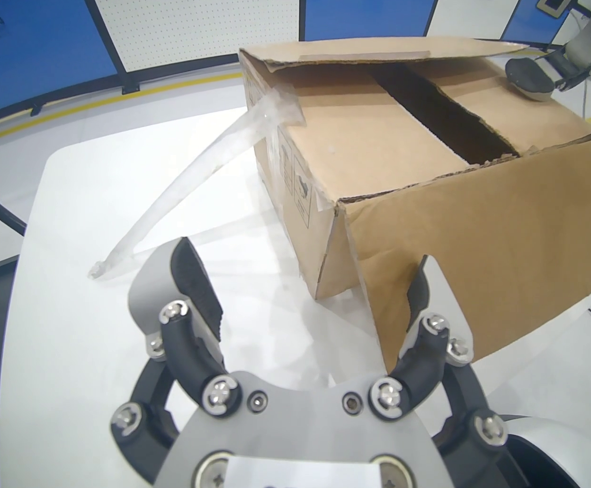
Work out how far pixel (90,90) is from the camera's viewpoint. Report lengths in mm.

1712 mm

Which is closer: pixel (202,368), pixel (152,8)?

pixel (202,368)

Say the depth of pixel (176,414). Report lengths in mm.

204 mm

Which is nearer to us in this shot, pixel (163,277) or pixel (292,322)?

pixel (163,277)

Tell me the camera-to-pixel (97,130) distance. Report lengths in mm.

1499 mm

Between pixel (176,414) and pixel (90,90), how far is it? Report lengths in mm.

2551 mm

